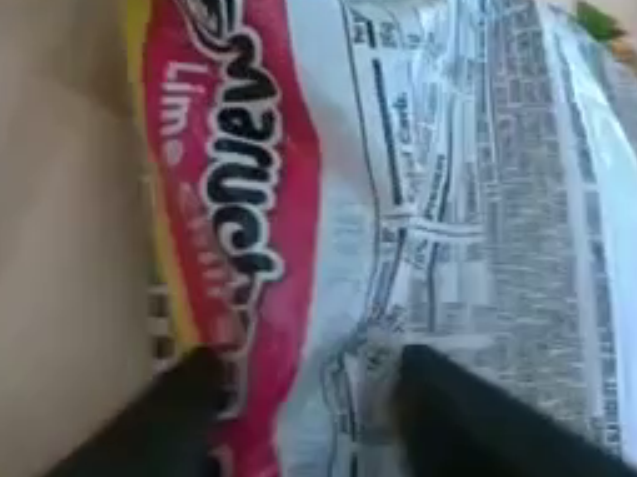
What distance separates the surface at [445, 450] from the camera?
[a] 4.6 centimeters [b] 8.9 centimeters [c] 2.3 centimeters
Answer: b
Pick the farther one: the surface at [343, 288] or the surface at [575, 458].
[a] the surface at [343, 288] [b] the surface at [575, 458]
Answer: a
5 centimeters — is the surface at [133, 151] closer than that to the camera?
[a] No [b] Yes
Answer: a
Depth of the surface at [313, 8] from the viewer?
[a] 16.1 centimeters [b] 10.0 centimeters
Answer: b
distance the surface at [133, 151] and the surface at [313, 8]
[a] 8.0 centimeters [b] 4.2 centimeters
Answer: b
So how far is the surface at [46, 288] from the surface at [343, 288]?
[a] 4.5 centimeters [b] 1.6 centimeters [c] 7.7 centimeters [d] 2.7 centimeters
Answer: a
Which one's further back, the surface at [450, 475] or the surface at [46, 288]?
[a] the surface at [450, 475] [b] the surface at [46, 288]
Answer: b
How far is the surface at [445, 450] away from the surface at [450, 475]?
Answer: 0.3 centimeters
